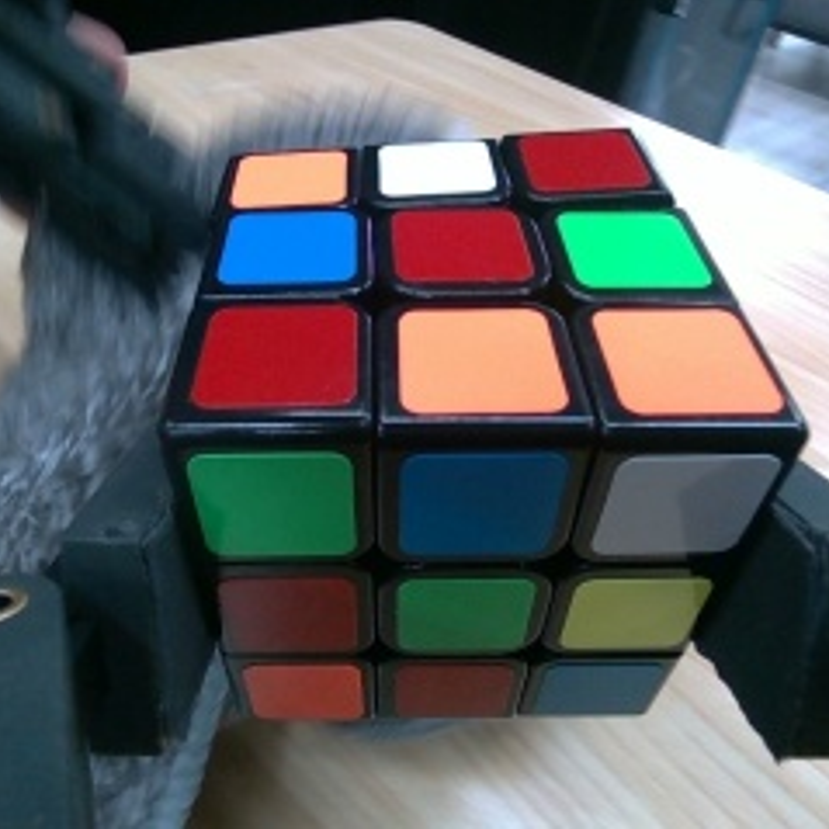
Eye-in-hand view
1. Looking at the cube @ (466, 362), how wide is it?
2.2 inches
2. Work out how far the cube @ (466, 362) is from the camera's viewpoint.
2.7 inches
